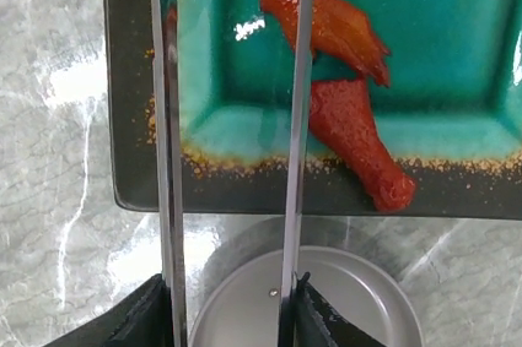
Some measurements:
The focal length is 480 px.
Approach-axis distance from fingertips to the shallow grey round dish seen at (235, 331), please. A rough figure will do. 3 centimeters from the fingertips.
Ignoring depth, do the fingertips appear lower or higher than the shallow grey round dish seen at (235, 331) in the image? In the image, the fingertips appear higher than the shallow grey round dish seen at (235, 331).
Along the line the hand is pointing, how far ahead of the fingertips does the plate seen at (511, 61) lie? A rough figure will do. Around 10 centimeters forward.
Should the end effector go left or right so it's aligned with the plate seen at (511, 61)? Hmm, right.
